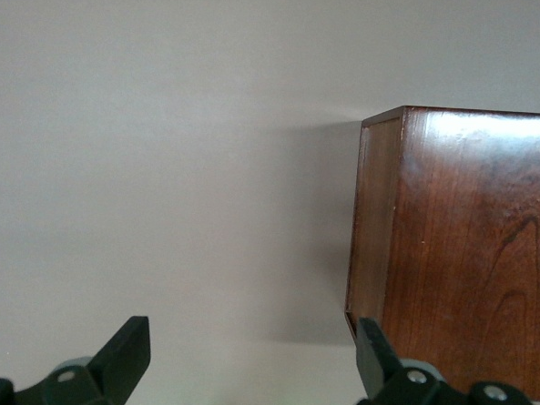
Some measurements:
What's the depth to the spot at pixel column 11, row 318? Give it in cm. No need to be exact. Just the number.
66

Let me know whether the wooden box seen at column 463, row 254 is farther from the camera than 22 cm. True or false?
True

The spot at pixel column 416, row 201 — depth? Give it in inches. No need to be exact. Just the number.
15

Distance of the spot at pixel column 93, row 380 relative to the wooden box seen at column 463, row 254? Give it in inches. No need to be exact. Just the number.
16

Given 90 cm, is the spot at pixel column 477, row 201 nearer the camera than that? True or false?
True

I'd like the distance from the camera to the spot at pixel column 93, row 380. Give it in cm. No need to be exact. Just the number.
11

